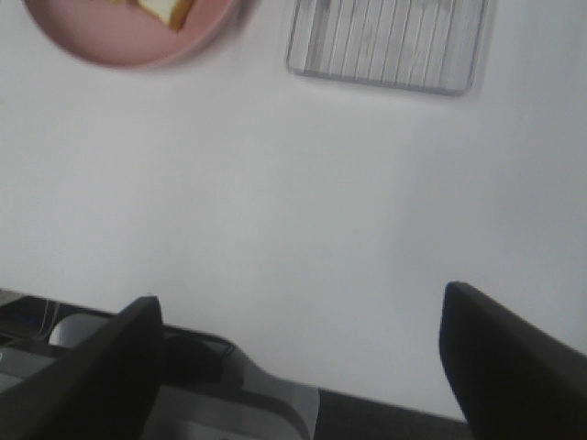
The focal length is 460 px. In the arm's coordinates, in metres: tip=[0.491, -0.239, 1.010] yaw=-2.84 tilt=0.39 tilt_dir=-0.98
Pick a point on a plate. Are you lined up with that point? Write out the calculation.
Plate: pixel (103, 32)
Where the gripper would land: (323, 244)
Gap right in the image ≈ -0.192 m
Gap up in the image ≈ 0.181 m
Image right, in the arm's axes = (cos(yaw), sin(yaw)) = (cos(-2.84), sin(-2.84)) = (-0.955, -0.297)
Image up, in the arm's axes = (-sin(yaw), cos(yaw)) = (0.297, -0.955)
Move = gap right · image right + gap up · image up = -0.192 · (-0.955, -0.297) + 0.181 · (0.297, -0.955) = (0.237, -0.116) m
New position = tip + move = (0.491, -0.239) + (0.237, -0.116) = (0.728, -0.355) m
Length of the move = √(0.237² + (-0.116)²) = 0.264 m
Lined up (within 0.02 m)? 0.264 ≥ 0.02, so no
